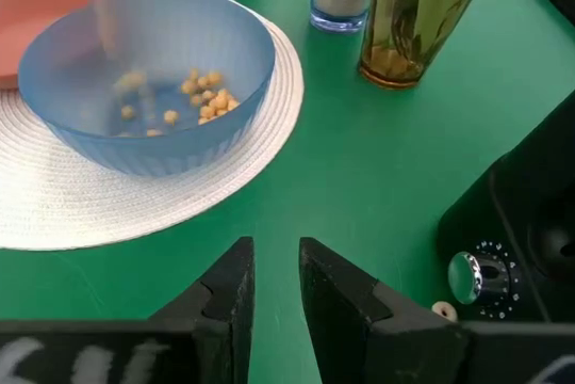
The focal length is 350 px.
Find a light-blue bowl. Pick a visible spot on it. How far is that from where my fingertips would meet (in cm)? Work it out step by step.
Where the fingertips would meet: pixel (275, 252), depth ~ 10.9 cm
Light-blue bowl: pixel (182, 35), depth ~ 30.1 cm
Ahead = object depth - fingertip depth = 30.1 - 10.9 = 19.2 cm
Right of the fingertips ~ -6.3 cm
Down from the fingertips ~ -15.7 cm
Total distance = sqrt(ahead**2 + right**2 + down**2) = sqrt(19.2**2 + (-6.3)**2 + (-15.7)**2) = 25.6 cm
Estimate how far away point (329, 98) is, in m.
0.316
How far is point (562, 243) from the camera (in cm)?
14.5
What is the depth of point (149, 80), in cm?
31.5
